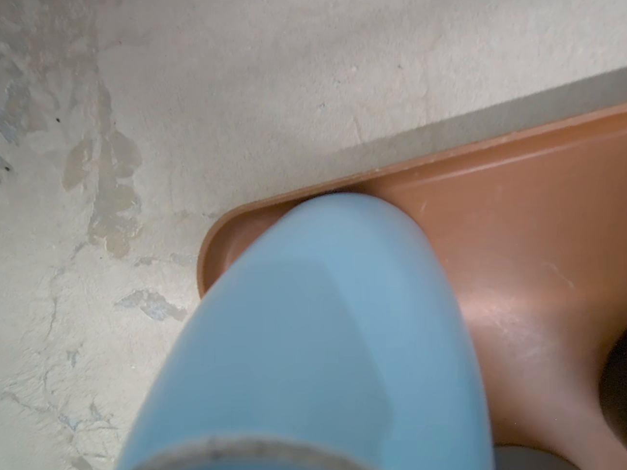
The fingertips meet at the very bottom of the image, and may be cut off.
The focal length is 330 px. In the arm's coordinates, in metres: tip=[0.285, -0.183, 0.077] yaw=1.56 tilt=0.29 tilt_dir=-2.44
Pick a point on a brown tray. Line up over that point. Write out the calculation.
Brown tray: pixel (582, 216)
Going straight down, the gripper lands at: (359, 352)
Error right in the image ≈ 0.082 m
Error up in the image ≈ 0.062 m
Image right, in the arm's axes = (cos(yaw), sin(yaw)) = (cos(1.56), sin(1.56)) = (0.011, 1.000)
Image up, in the arm's axes = (-sin(yaw), cos(yaw)) = (-1.000, 0.011)
Move = error right × image right + error up × image up = 0.082 × (0.011, 1.000) + 0.062 × (-1.000, 0.011) = (-0.061, 0.083) m
Goal = tip + move = (0.285, -0.183) + (-0.061, 0.083) = (0.224, -0.100) m
Length of the move = √((-0.061)² + 0.083²) = 0.103 m
Lined up already (within 0.02 m)? 0.103 ≥ 0.02, so no
